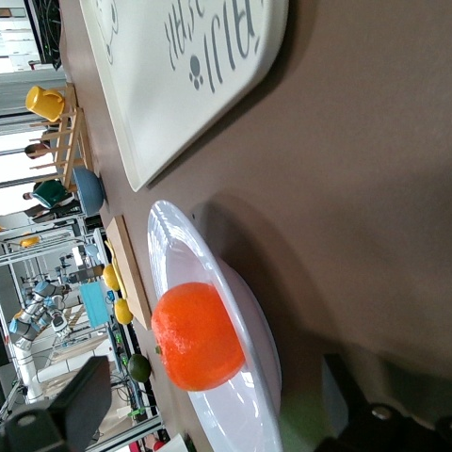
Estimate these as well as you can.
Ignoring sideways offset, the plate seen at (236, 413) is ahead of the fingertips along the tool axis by 0.104 m.
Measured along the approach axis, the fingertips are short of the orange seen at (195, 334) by 0.048 m.
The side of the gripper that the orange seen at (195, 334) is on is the left.
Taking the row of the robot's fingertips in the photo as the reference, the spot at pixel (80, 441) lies below it.
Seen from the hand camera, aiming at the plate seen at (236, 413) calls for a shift down.
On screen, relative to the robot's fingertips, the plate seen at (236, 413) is lower.
